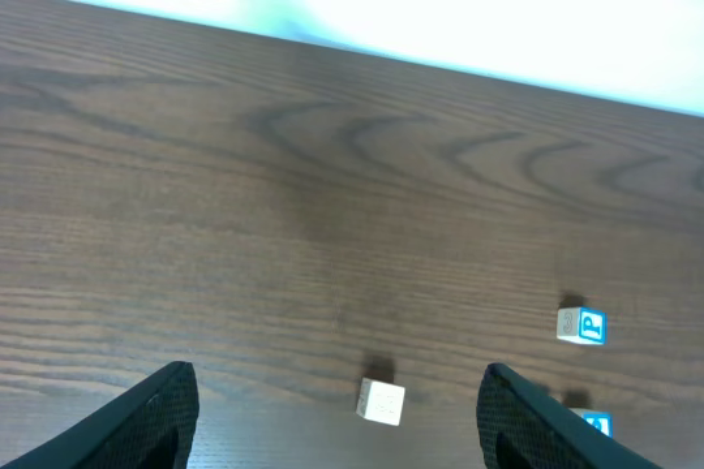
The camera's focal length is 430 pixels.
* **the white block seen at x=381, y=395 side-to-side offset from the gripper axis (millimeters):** right 39
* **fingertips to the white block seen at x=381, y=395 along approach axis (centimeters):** 18.3
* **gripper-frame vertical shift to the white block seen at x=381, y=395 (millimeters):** down 200
